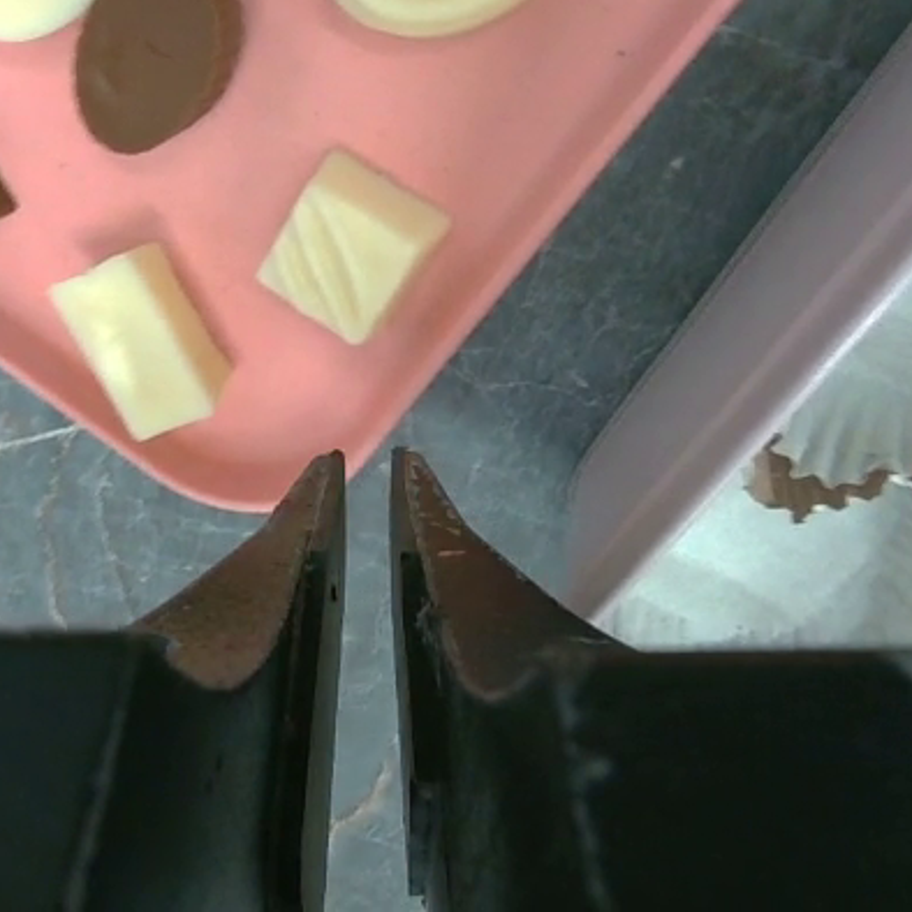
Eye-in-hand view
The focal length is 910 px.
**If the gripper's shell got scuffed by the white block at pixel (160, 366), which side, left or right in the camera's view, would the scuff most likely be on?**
left

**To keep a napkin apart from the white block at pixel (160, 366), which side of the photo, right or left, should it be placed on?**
right

